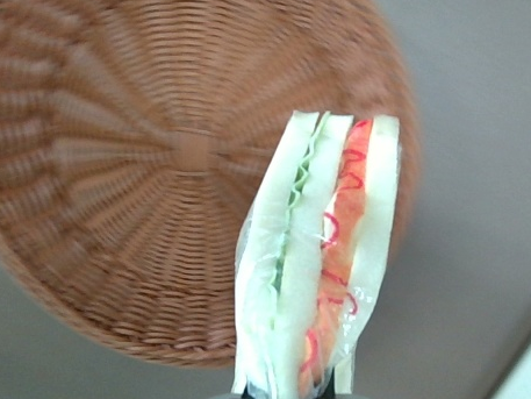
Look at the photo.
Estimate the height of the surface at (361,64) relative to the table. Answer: Its height is 4.4 cm.
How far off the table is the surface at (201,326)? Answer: It's 3.6 cm up.
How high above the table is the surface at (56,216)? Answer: It's 1.8 cm up.
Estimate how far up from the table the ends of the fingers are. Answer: The tips are 18.7 cm up.
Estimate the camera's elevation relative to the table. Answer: The camera is at 33.3 cm.
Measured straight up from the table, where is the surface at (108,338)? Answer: It's 5.4 cm up.
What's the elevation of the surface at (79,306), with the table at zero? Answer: It's 4.5 cm up.
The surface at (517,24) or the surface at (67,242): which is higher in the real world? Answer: It's the surface at (67,242).
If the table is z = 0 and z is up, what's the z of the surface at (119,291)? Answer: It's 2.5 cm up.
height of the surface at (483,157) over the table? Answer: Its height is 0.0 cm.
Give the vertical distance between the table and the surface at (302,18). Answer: Its height is 2.3 cm.
